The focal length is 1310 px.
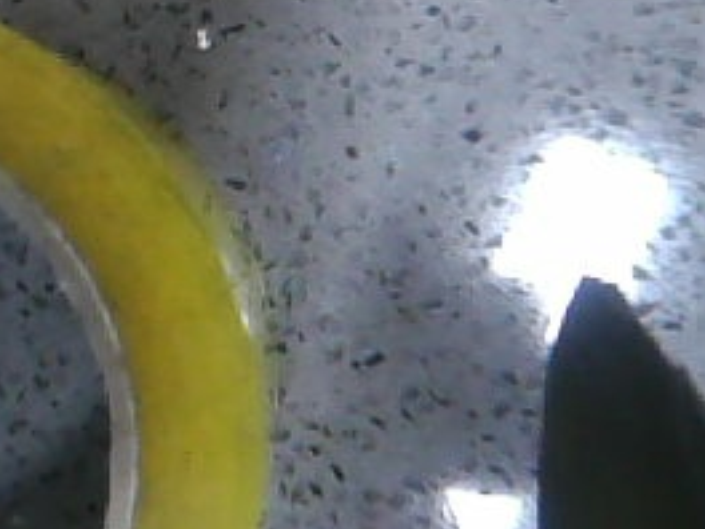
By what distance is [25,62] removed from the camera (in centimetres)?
15.0

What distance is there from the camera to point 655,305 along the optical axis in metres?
0.200

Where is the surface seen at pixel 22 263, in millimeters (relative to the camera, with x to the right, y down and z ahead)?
(-51, 0, 199)

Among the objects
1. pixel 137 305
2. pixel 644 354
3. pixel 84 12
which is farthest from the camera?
pixel 84 12

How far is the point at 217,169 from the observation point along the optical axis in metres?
0.198

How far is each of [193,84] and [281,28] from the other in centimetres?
1.6

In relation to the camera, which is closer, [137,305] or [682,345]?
[137,305]

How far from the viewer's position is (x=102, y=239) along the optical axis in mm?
150

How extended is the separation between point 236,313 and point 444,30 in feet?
0.220

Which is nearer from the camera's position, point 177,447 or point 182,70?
point 177,447

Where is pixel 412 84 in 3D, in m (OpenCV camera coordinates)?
(0.009, -0.027, 0.198)

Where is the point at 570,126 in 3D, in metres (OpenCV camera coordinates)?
(0.032, -0.021, 0.199)

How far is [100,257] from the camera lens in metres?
0.150

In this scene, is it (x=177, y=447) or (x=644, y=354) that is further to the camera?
(x=177, y=447)

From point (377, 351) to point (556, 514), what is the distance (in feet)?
0.278

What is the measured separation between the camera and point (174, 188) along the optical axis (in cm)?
15.2

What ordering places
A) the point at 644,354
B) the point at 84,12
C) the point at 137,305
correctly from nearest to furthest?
the point at 644,354 → the point at 137,305 → the point at 84,12

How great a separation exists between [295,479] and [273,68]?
0.203ft

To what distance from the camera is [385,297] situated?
19.9 cm

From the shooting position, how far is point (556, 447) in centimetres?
11.8

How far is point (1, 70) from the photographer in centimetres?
15.0

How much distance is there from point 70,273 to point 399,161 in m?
0.064

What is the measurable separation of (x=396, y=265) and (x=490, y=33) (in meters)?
0.038
